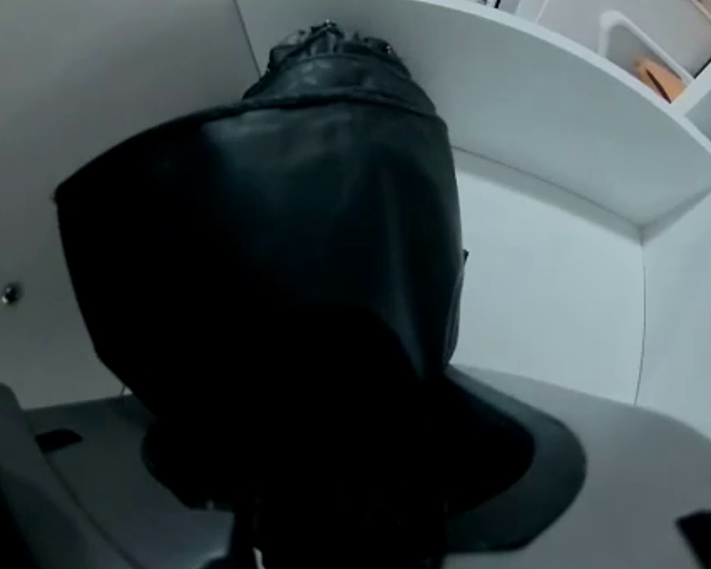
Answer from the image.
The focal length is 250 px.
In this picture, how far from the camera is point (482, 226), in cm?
14.1cm
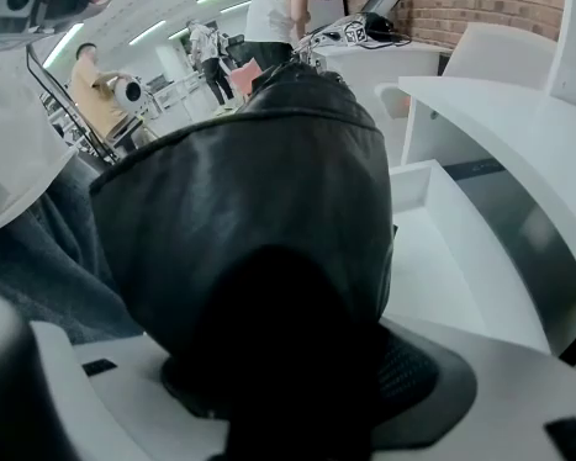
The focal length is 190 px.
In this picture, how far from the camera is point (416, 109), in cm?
17.4cm
